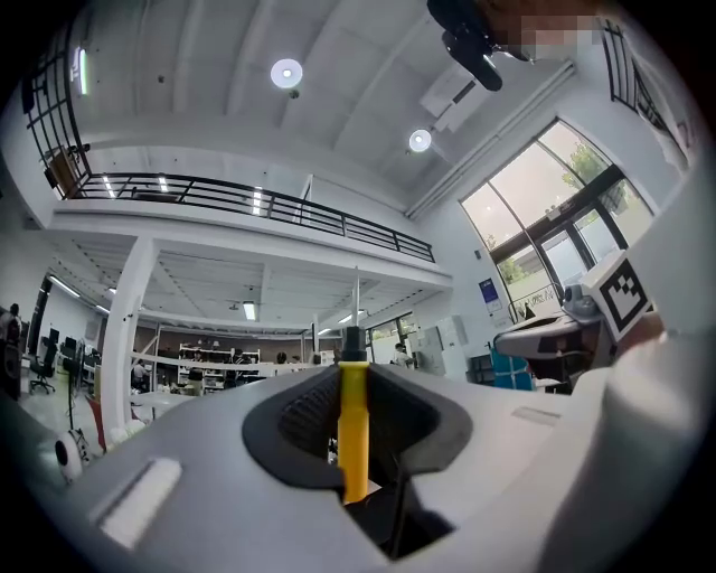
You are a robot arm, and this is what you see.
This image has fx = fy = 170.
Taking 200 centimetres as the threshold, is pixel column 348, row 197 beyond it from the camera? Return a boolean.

True

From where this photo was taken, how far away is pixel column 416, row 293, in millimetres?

Around 4674 millimetres

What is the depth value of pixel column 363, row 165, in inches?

Around 172.7 inches

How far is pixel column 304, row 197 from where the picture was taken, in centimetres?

Around 407.8 centimetres

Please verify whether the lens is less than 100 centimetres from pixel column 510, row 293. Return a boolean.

False

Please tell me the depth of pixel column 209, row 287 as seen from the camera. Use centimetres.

Around 274.7 centimetres

